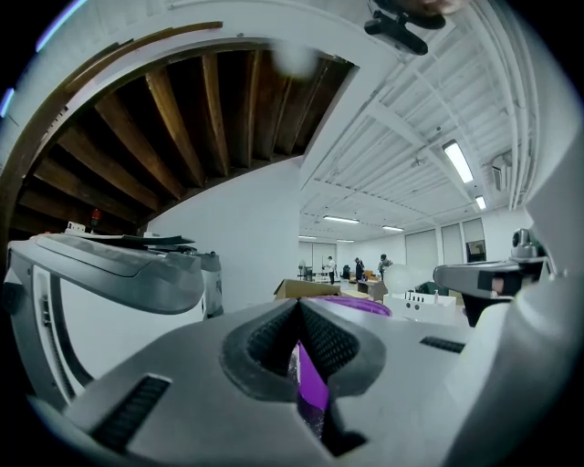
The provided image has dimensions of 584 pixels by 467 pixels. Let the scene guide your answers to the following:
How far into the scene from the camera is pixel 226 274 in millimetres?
1332

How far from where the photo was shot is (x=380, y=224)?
178.74 inches

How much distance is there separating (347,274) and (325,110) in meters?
5.645

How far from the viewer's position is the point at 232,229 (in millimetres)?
1398

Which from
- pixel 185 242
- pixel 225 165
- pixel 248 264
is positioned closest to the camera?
pixel 185 242

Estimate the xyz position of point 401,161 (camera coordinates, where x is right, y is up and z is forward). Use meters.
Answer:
(1.704, 1.135, 1.738)

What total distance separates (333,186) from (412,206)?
270.3cm

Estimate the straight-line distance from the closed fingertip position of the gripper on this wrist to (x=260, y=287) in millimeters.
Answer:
1528

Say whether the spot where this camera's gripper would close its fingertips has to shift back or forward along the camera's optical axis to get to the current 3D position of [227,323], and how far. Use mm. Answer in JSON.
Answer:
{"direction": "back", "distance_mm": 47}

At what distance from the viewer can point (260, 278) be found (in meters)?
1.479

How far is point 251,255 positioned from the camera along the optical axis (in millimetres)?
1459

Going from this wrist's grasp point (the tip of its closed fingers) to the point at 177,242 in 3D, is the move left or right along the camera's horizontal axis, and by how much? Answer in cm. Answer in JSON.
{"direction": "left", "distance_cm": 36.2}

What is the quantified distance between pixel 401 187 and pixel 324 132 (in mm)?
2317

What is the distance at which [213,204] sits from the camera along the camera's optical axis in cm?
133.5

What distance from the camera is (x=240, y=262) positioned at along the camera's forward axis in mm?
1404

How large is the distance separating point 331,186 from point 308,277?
391.9 centimetres

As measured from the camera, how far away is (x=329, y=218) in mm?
3782

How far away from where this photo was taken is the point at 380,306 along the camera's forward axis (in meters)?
0.212

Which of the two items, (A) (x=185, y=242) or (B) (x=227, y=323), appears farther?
(A) (x=185, y=242)

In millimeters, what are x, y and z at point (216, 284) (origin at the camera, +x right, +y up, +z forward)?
(-587, -386, 905)

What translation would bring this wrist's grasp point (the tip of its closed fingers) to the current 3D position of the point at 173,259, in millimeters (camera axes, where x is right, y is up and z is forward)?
(-325, -17, 176)

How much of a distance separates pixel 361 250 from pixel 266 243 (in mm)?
5065

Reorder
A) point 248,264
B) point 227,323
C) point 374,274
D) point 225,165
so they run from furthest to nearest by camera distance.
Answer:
point 374,274 → point 248,264 → point 225,165 → point 227,323

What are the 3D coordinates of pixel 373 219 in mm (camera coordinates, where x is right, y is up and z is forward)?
(2626, 441, 4265)

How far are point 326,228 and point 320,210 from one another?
1066mm

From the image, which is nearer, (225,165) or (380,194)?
(225,165)

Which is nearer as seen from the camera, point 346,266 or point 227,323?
point 227,323
